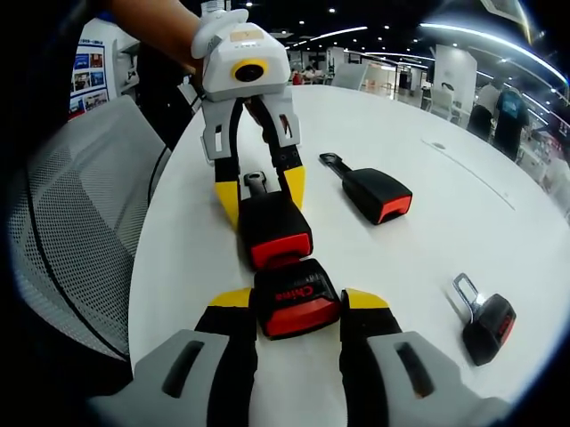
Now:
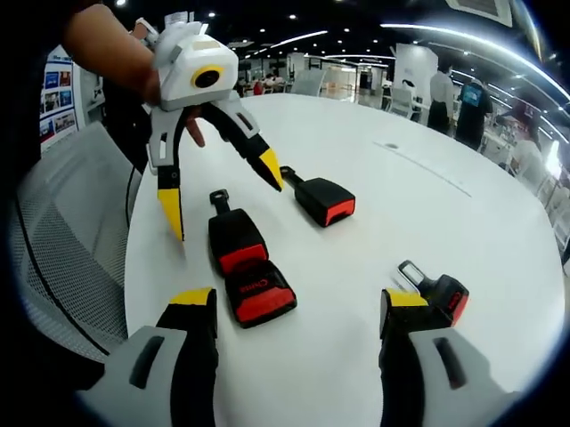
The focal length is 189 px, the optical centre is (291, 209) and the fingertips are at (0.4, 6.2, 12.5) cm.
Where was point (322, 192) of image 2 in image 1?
[376, 185]
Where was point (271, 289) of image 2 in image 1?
[315, 300]
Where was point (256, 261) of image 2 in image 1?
[297, 255]
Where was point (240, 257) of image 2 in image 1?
[277, 248]
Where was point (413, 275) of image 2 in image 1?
[467, 291]
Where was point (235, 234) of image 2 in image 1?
[274, 221]
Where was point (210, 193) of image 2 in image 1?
[244, 175]
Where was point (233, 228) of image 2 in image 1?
[271, 213]
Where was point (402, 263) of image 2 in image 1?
[457, 277]
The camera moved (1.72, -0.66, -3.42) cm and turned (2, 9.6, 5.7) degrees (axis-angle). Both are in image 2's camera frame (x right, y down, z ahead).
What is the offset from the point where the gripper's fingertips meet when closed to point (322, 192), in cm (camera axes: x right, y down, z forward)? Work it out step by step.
Match in image 1: (376, 185)
Lens distortion: too large to triangulate
Estimated depth ≈ 23.6 cm
Right of the camera ≈ 4.0 cm
Down from the camera ≈ -2.2 cm
Offset = (right, down, depth) - fingertips = (4.0, -2.2, 23.6) - (0.4, 6.2, 12.5) = (3.6, -8.4, 11.1) cm
If I closed now, would that point be between the fingertips? no
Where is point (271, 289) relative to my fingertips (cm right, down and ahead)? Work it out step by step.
Match in image 1: (315, 300)
Lens distortion: too large to triangulate
Estimated depth ≈ 13.5 cm
Right of the camera ≈ -1.5 cm
Down from the camera ≈ 6.1 cm
Offset = (right, down, depth) - fingertips = (-1.5, 6.1, 13.5) - (0.4, 6.2, 12.5) = (-1.9, -0.1, 1.0) cm
If I closed now, would that point be between the fingertips? maybe
